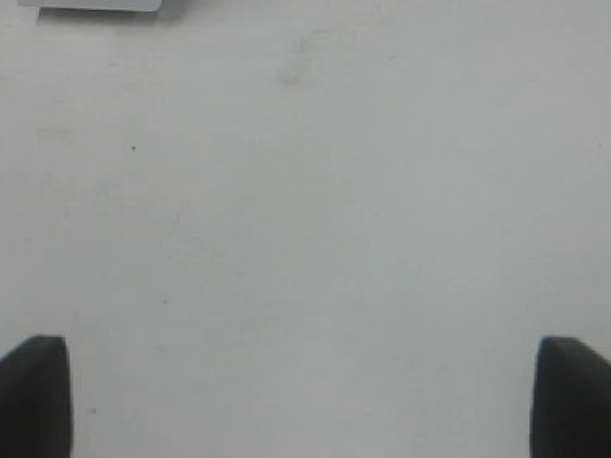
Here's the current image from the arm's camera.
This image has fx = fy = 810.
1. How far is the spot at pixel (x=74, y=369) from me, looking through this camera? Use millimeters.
371 mm.
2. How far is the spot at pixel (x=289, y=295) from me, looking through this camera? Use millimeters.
388 mm.
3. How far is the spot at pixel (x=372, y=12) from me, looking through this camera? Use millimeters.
515 mm.
